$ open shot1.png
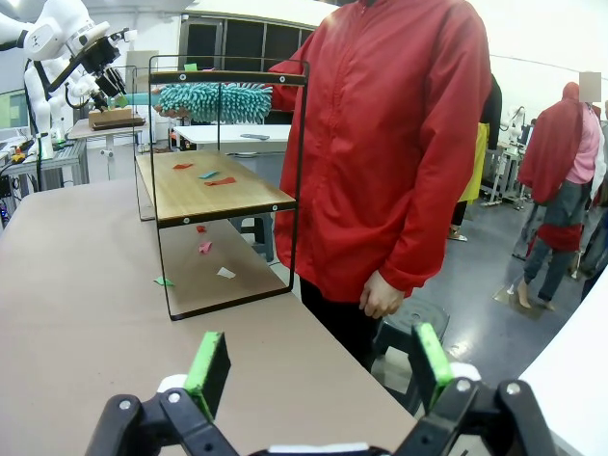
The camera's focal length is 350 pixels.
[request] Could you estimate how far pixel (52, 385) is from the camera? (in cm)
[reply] Along the camera's viewing axis, pixel (52, 385) is 32.2 cm out.
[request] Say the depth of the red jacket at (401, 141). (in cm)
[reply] Measured from the camera, the red jacket at (401, 141) is 55.7 cm away.
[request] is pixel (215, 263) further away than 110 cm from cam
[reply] No.
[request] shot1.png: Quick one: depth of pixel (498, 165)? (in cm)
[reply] The camera is separated from pixel (498, 165) by 377.8 cm.
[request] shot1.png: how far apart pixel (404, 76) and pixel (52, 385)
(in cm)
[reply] The straight-line distance between pixel (404, 76) and pixel (52, 385) is 67.8 cm.
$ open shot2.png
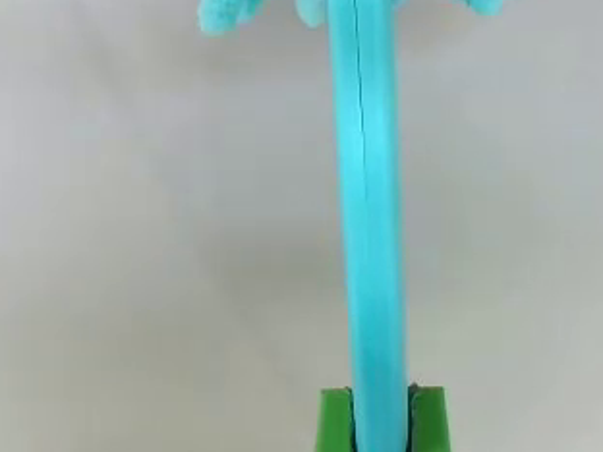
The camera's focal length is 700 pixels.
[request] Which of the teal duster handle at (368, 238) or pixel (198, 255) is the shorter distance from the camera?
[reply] Of the teal duster handle at (368, 238) and pixel (198, 255), nearest the camera position is the teal duster handle at (368, 238).
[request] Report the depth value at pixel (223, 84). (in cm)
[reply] The picture puts pixel (223, 84) at a depth of 33.0 cm.
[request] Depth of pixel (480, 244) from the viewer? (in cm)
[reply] The picture puts pixel (480, 244) at a depth of 34.0 cm.
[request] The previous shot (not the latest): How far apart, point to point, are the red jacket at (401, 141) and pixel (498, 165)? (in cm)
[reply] A straight line from the red jacket at (401, 141) to pixel (498, 165) would be 397.6 cm long.
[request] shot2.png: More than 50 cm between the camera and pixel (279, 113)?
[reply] No.
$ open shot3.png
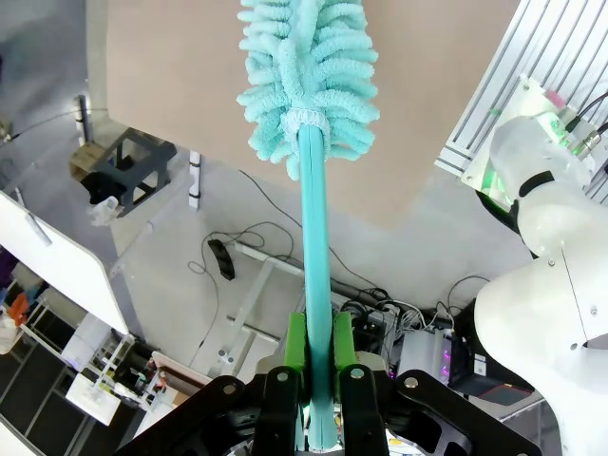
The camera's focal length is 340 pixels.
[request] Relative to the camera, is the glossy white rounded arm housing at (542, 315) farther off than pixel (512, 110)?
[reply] No.
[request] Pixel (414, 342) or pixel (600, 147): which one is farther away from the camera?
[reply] Of pixel (414, 342) and pixel (600, 147), the camera is farther from pixel (414, 342).
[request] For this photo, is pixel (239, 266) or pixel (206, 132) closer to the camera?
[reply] Between pixel (239, 266) and pixel (206, 132), the one more in the foreground is pixel (206, 132).
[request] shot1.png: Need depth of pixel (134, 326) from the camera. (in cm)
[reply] Relative to the camera, pixel (134, 326) sits at a depth of 45.4 cm.
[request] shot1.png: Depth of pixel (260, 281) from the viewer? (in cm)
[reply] The distance between the lens and pixel (260, 281) is 60.2 cm.
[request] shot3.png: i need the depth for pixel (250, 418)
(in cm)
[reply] The distance between the lens and pixel (250, 418) is 9.5 cm.
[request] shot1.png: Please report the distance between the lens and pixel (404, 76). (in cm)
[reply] Pixel (404, 76) sits 50.7 cm from the camera.
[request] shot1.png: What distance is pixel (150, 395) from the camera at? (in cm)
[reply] Pixel (150, 395) appears at a camera distance of 34.6 cm.
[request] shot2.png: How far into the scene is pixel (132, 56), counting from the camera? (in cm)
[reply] Pixel (132, 56) has a depth from the camera of 32.9 cm.
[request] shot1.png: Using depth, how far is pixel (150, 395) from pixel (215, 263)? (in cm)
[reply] The segment joining pixel (150, 395) and pixel (215, 263) has a length of 32.8 cm.
